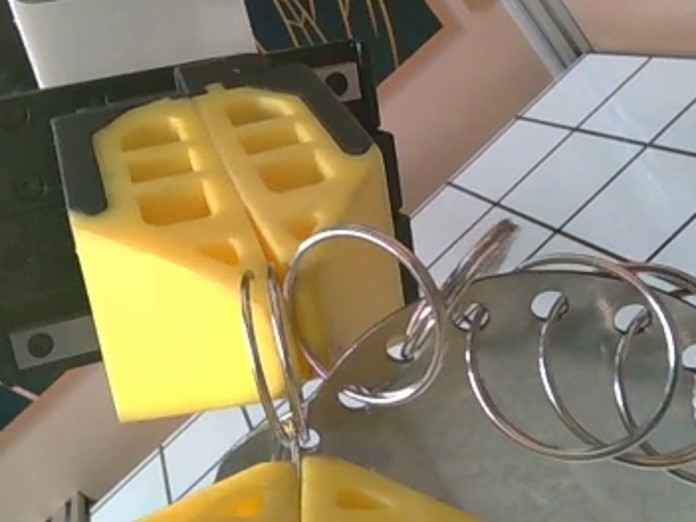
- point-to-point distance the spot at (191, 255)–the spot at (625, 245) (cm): 51.0
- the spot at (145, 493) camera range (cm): 75.5
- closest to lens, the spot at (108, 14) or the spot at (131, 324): spot at (131, 324)
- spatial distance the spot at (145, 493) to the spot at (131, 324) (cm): 69.7
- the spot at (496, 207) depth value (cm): 71.9
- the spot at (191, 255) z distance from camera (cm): 10.6
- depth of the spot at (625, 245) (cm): 56.8
